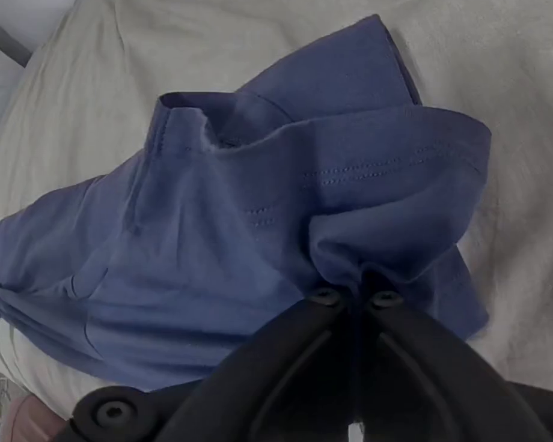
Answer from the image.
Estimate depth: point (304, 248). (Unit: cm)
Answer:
12.0 centimetres
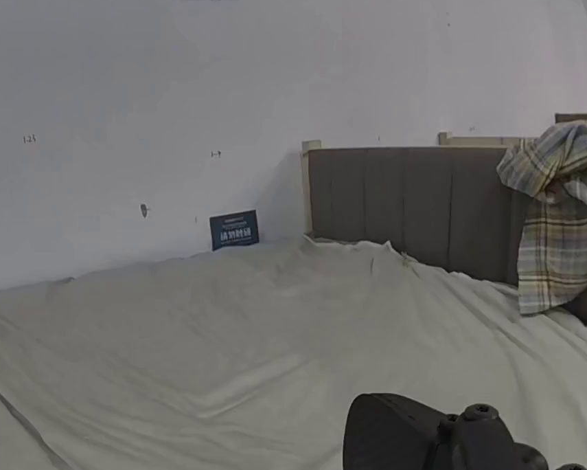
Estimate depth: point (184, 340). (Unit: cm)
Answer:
67.8 centimetres
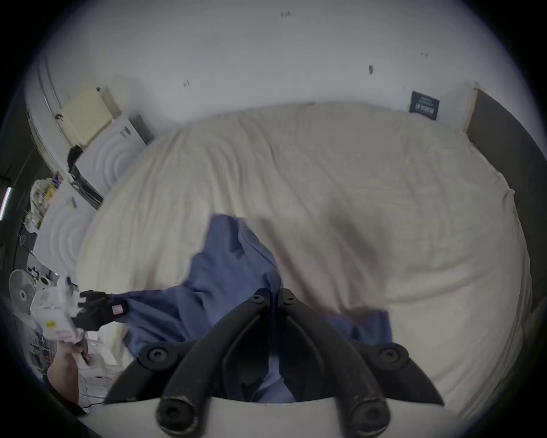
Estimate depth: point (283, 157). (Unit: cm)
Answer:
38.3 centimetres
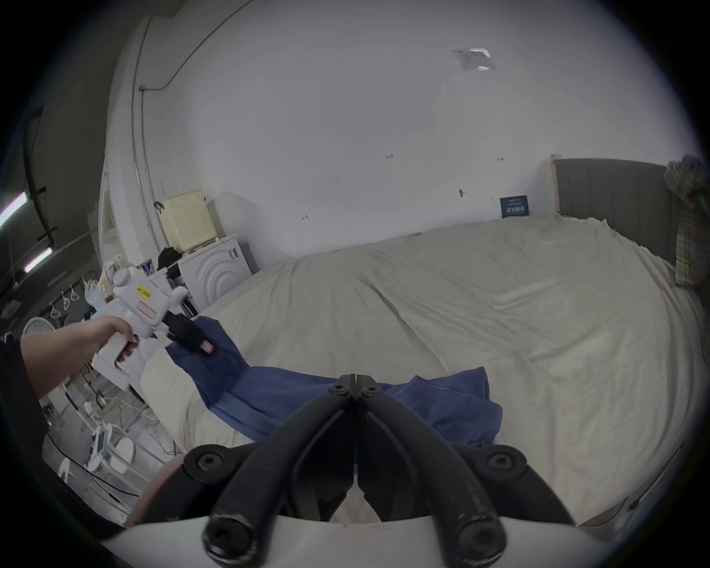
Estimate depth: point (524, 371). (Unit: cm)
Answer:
22.5 centimetres
